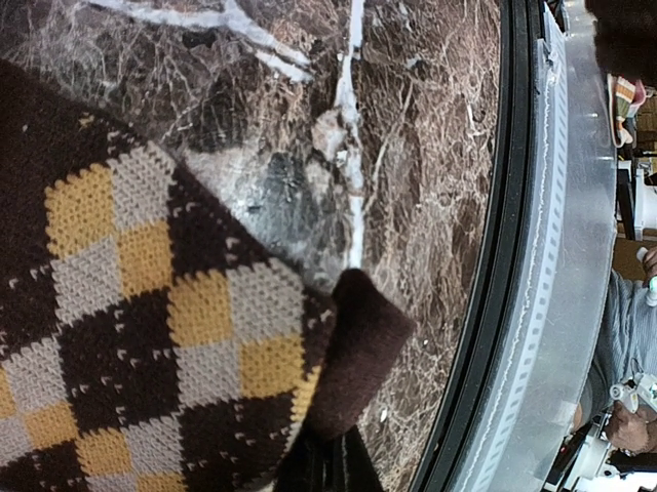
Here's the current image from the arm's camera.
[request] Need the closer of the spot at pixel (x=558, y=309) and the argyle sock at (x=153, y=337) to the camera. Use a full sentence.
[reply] Depth-wise, of the spot at pixel (x=558, y=309) and the argyle sock at (x=153, y=337), the nearer is the argyle sock at (x=153, y=337).
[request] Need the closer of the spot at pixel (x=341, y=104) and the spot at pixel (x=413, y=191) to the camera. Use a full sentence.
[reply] Depth-wise, of the spot at pixel (x=341, y=104) and the spot at pixel (x=413, y=191), the nearer is the spot at pixel (x=341, y=104).
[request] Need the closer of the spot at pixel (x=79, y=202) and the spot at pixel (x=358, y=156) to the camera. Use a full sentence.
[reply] Depth-wise, of the spot at pixel (x=79, y=202) and the spot at pixel (x=358, y=156), the nearer is the spot at pixel (x=79, y=202).
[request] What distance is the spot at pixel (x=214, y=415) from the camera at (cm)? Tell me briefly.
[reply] The depth of the spot at pixel (x=214, y=415) is 6.1 centimetres.
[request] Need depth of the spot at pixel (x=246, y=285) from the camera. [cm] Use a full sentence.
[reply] The z-distance from the camera to the spot at pixel (x=246, y=285) is 6.4 centimetres.
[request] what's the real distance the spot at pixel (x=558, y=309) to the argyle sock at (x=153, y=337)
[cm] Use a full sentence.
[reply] Taking depth into account, the spot at pixel (x=558, y=309) and the argyle sock at (x=153, y=337) are 30.7 centimetres apart.
